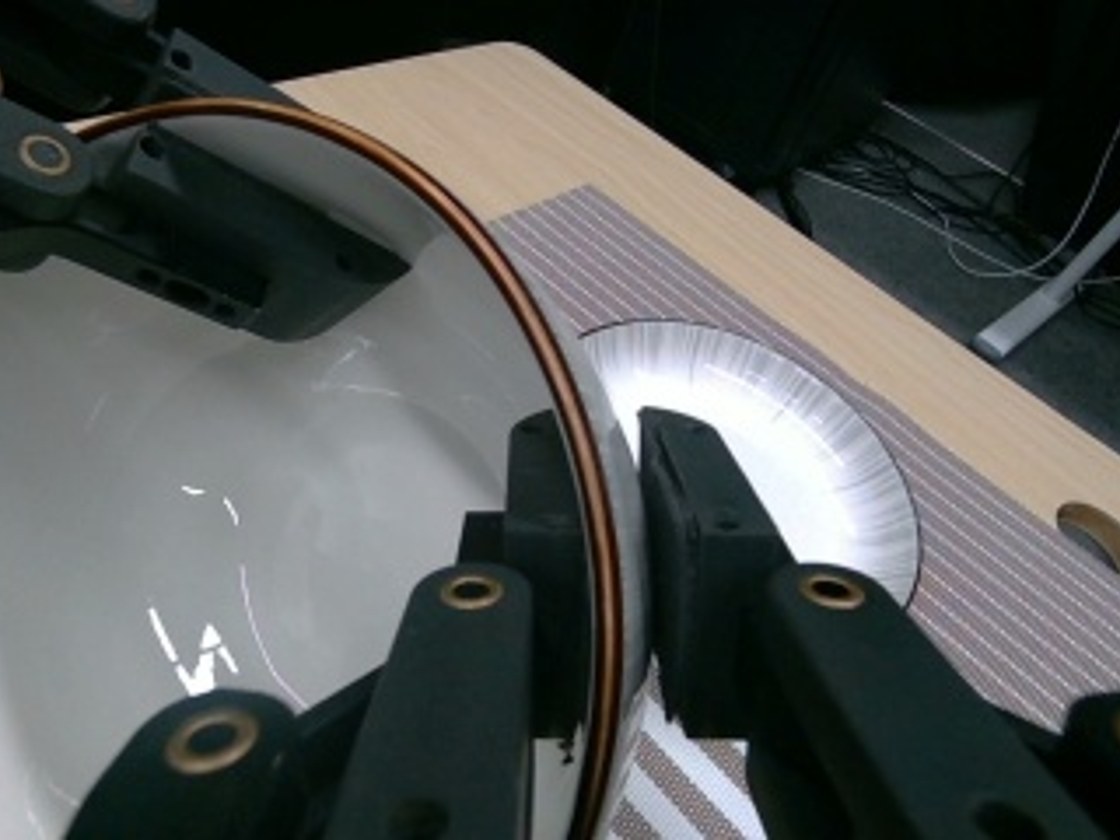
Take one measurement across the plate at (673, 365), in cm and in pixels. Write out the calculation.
Actual size ~ 16.9 cm
Opposite edges: (597, 333), (916, 536)
Size in pixels = sqrt((916 - 597)**2 + (536 - 333)**2) = 378 px
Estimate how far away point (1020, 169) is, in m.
2.05
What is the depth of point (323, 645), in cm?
14.4
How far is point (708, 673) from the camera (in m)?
0.07
